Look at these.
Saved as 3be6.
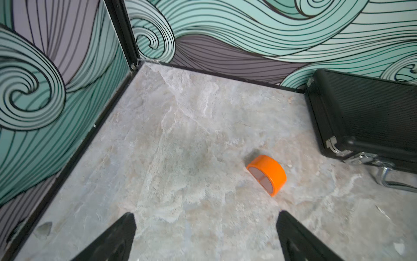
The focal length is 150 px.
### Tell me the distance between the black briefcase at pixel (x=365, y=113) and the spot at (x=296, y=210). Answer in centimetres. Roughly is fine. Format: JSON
{"answer_cm": 23}

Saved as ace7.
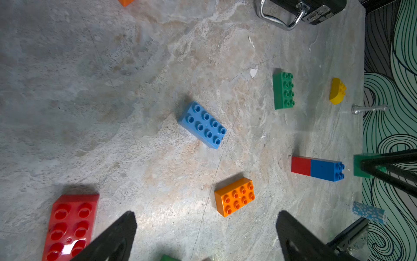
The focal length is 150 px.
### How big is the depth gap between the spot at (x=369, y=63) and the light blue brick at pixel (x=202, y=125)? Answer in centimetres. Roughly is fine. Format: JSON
{"answer_cm": 37}

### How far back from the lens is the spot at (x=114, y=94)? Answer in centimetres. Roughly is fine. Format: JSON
{"answer_cm": 16}

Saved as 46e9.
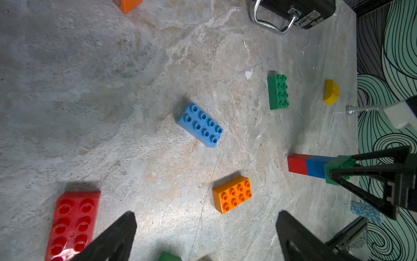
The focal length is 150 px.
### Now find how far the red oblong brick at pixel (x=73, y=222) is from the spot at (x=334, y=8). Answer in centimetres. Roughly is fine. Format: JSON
{"answer_cm": 55}

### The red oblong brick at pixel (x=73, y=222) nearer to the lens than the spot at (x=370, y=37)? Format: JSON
{"answer": true}

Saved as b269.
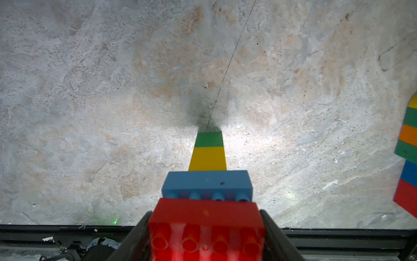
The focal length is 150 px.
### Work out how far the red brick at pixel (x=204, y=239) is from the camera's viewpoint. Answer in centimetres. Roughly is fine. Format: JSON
{"answer_cm": 8}

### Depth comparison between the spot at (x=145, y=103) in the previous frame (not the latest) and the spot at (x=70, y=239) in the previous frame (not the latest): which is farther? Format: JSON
{"answer": "spot at (x=145, y=103) in the previous frame (not the latest)"}

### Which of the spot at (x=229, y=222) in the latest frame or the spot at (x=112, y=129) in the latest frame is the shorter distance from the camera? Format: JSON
{"answer": "spot at (x=229, y=222) in the latest frame"}

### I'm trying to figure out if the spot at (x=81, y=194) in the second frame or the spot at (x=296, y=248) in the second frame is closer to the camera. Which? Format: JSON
{"answer": "spot at (x=296, y=248) in the second frame"}

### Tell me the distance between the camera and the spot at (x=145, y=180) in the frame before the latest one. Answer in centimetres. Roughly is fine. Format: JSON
{"answer_cm": 19}

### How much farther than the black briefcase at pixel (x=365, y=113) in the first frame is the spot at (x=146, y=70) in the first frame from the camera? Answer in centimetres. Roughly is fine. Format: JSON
{"answer_cm": 11}

